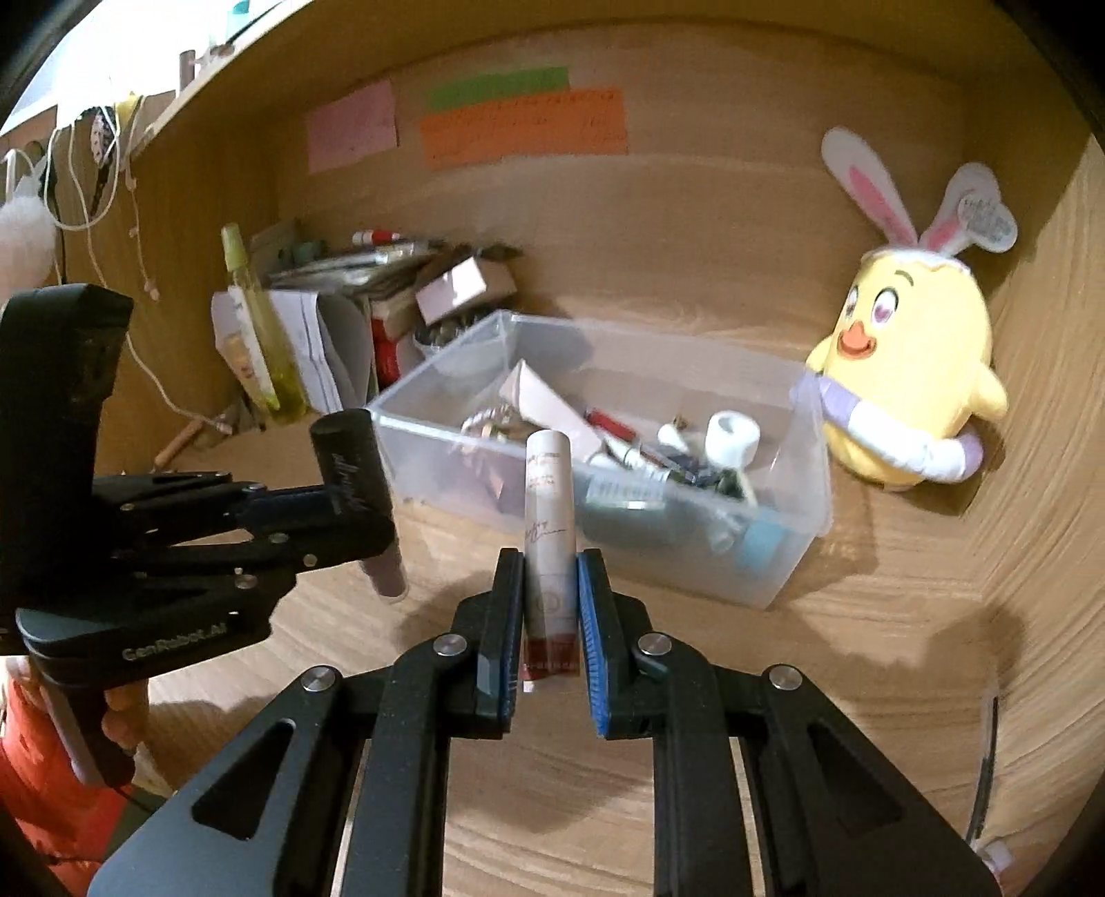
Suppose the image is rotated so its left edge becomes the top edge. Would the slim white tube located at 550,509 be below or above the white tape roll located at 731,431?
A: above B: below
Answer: A
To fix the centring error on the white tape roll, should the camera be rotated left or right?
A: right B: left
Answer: A
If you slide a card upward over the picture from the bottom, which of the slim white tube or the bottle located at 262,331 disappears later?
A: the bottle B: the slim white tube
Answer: A
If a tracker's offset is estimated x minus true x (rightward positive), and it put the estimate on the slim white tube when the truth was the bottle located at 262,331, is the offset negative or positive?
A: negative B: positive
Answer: B
